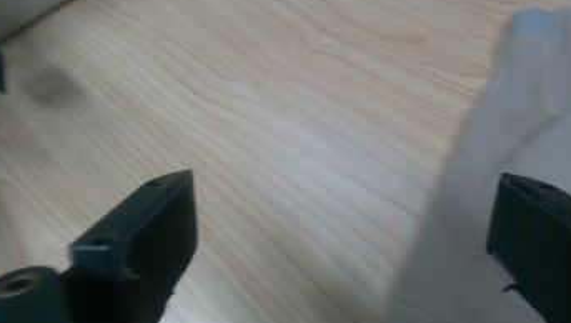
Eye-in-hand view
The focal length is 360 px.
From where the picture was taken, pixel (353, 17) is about 23 centimeters away.
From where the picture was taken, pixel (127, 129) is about 21 centimeters away.
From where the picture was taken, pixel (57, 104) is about 23 centimeters away.
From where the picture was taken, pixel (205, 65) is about 23 centimeters away.
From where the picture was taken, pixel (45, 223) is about 18 centimeters away.
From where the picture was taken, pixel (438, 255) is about 15 centimeters away.
